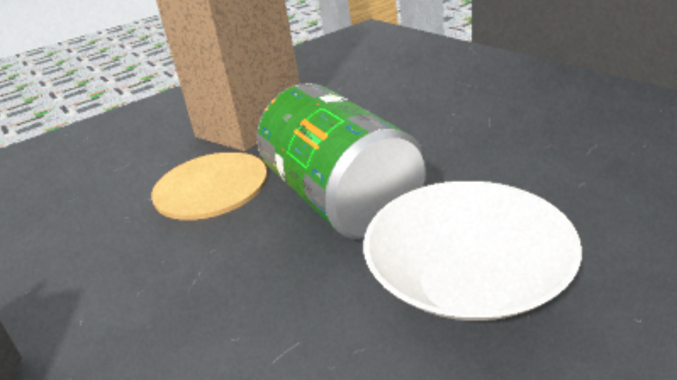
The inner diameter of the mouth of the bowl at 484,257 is 10.6 cm.
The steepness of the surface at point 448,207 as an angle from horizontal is 48 deg.
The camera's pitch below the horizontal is 33 deg.
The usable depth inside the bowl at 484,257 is 2.9 cm.
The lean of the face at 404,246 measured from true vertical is 44 deg.
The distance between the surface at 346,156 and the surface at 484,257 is 10.0 cm.
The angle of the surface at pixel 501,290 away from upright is 90 deg.
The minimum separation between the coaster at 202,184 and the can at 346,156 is 1.4 cm.
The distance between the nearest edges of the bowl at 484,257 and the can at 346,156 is 0.7 cm.
